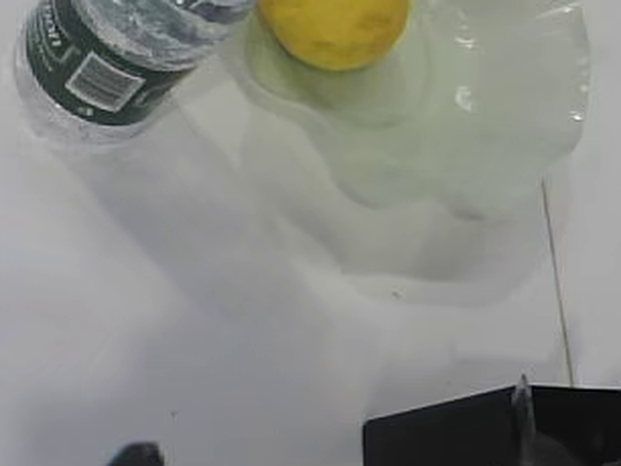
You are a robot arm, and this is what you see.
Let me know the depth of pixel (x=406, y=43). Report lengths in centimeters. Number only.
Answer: 53.2
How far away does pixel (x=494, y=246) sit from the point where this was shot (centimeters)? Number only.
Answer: 52.2
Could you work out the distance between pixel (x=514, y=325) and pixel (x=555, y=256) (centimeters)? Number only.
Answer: 5.5
